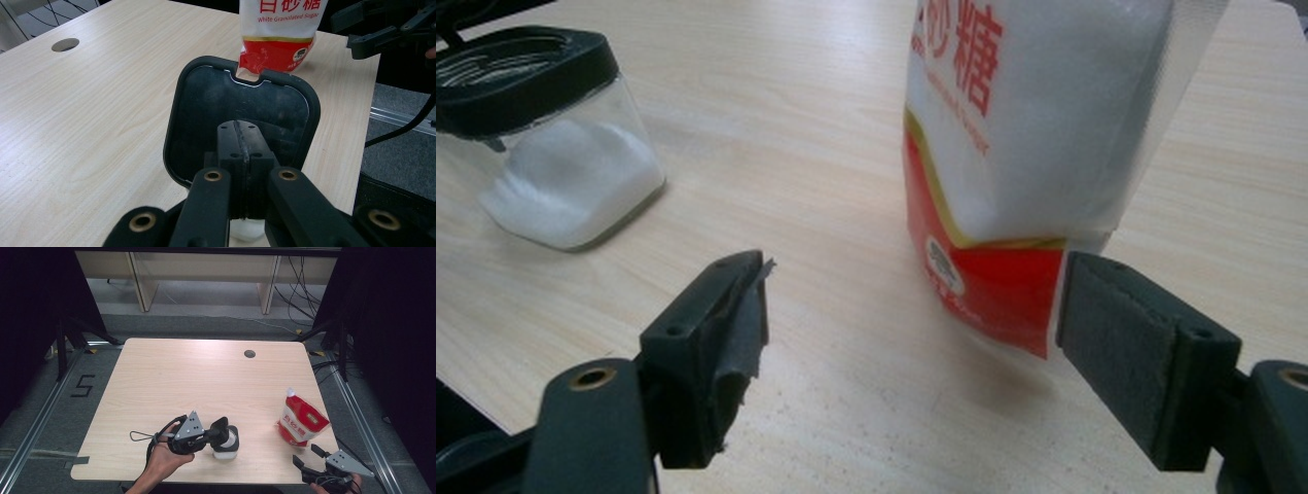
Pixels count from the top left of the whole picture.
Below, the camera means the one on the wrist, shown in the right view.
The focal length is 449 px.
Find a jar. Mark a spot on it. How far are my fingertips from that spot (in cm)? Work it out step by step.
Where the fingertips would meet: at (906, 272), depth ≈ 11.2 cm
Jar: at (568, 175), depth ≈ 20.9 cm
Forward = object depth - fingertip depth = 20.9 - 11.2 = 9.7 cm
Right of the fingertips ≈ -15.1 cm
Down from the fingertips ≈ -4.0 cm
Straight-line distance = √(forward² + right² + down²) = √(9.7² + (-15.1)² + (-4.0)²) = 18.4 cm
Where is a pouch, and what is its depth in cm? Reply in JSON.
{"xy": [1033, 124], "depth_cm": 9.3}
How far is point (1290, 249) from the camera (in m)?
0.195
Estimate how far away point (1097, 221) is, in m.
0.106
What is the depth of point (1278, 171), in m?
0.234
